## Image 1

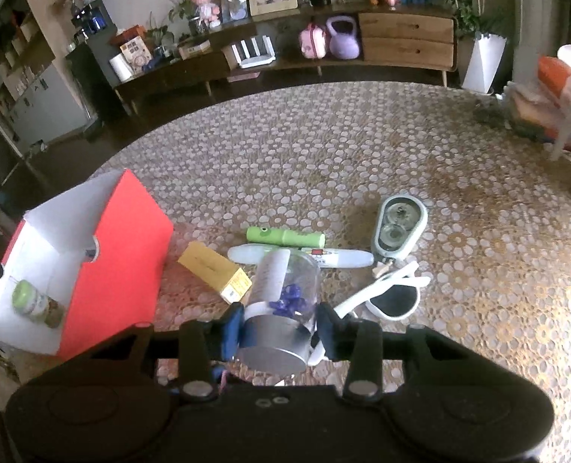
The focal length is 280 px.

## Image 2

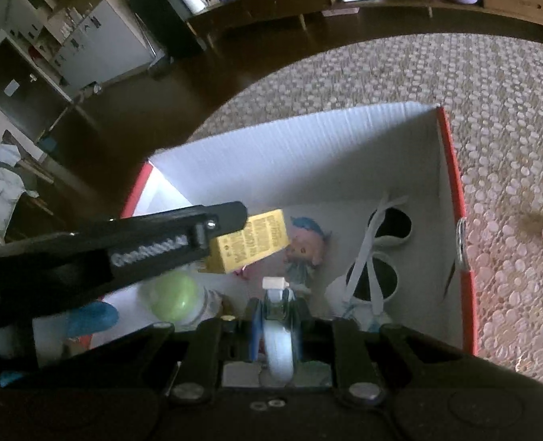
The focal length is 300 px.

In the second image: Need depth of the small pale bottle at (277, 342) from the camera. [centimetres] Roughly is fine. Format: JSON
{"value_cm": 13}
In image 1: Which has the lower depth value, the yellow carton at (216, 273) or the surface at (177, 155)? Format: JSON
{"value": "yellow carton at (216, 273)"}
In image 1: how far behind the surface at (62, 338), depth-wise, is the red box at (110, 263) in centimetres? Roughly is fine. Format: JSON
{"value_cm": 7}
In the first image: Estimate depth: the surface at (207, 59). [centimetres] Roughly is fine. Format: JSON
{"value_cm": 154}
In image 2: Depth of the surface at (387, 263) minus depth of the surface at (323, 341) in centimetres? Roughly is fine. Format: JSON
{"value_cm": 12}
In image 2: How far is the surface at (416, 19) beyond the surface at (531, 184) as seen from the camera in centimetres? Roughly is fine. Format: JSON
{"value_cm": 103}
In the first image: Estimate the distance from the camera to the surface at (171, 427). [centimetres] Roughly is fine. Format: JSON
{"value_cm": 4}
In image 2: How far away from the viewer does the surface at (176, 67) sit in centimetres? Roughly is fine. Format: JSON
{"value_cm": 226}
